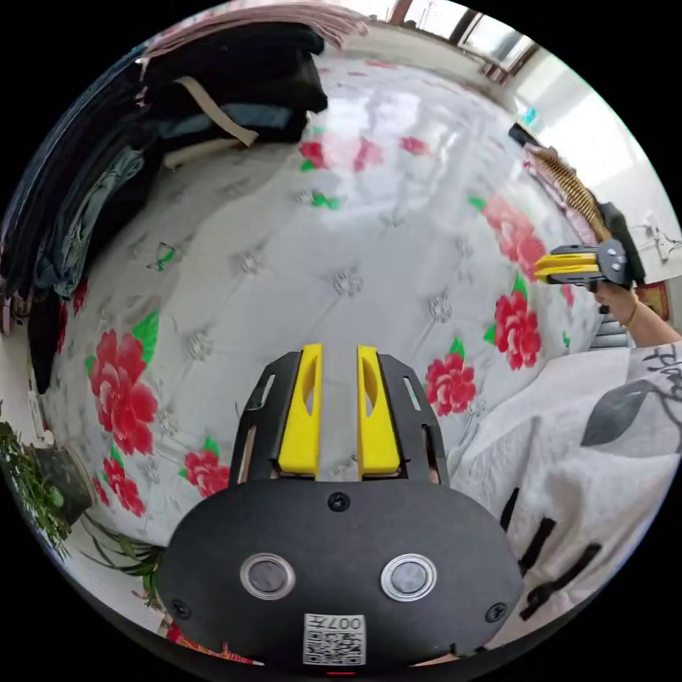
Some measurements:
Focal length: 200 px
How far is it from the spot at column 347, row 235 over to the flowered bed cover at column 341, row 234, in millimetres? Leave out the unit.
8
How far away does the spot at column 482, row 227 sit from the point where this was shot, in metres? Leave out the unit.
0.274
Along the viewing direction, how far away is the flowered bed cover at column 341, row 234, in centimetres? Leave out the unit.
24.5
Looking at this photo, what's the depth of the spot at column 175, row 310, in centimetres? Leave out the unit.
21.2
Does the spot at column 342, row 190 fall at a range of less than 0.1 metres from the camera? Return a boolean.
False
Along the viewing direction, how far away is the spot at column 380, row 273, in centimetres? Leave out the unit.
24.7
